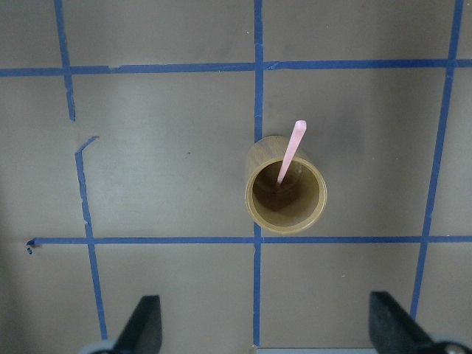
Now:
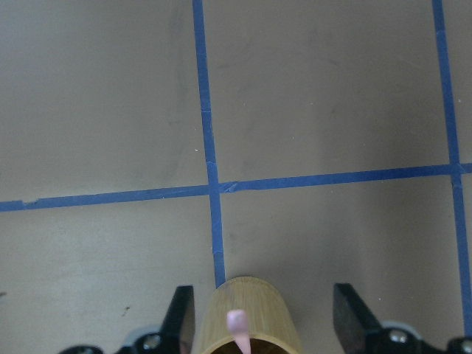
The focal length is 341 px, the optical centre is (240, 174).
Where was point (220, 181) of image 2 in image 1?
[264, 60]
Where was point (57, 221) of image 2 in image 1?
[137, 84]
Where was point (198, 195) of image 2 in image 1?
[247, 70]
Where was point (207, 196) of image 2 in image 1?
[253, 72]
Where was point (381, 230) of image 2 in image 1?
[384, 108]
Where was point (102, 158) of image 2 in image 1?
[172, 34]
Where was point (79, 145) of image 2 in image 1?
[153, 22]
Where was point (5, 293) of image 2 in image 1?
[98, 136]
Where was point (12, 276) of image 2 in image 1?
[103, 124]
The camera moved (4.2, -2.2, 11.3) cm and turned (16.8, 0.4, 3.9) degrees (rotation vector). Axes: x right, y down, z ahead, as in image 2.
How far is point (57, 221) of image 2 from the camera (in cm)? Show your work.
Same point in image 1: (137, 84)
Lens distortion: small
Without the rotation = (137, 84) rotated by (-16.8, -0.4, -3.9) degrees = (135, 193)
Disparity in x = 135 - 57 = 78 px
Pixels from centre = 135 - 240 = -105 px
Depth = (focal length * move right - pixels from centre * move ahead) / disparity = (341 * 4.2 - (-105) * 11.3) / 78 = (1432.2 - (-1186.5)) / 78 = 2618.7 / 78 = 33.6 cm
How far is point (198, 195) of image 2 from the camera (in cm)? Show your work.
Same point in image 1: (247, 70)
Lens distortion: small
Without the rotation = (247, 70) rotated by (-16.8, -0.4, -3.9) degrees = (241, 173)
Disparity in x = 241 - 198 = 43 px
Pixels from centre = 241 - 240 = 1 px
Depth = (focal length * move right - pixels from centre * move ahead) / disparity = (341 * 4.2 - 1 * 11.3) / 43 = (1432.2 - 11.3) / 43 = 1420.9 / 43 = 33.0 cm
